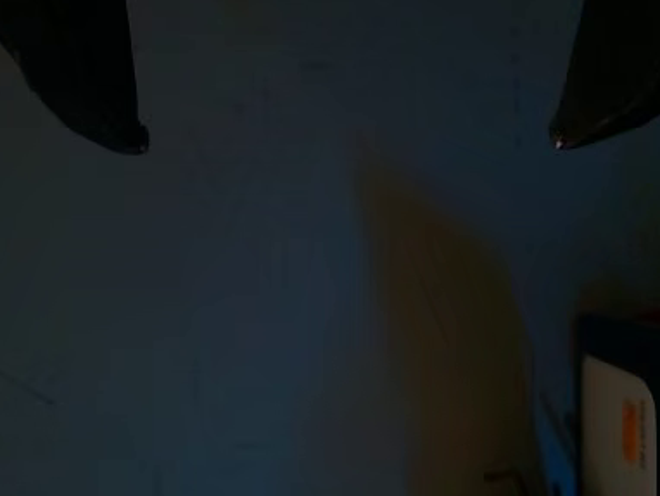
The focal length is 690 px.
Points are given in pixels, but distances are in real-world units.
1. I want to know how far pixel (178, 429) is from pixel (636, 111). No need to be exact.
13 centimeters
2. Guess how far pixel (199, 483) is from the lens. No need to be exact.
17 centimeters
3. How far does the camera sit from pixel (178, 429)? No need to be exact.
17 centimeters
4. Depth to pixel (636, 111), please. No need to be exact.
9 centimeters
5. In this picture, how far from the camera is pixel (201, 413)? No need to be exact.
18 centimeters
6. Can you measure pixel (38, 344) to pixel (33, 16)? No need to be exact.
12 centimeters
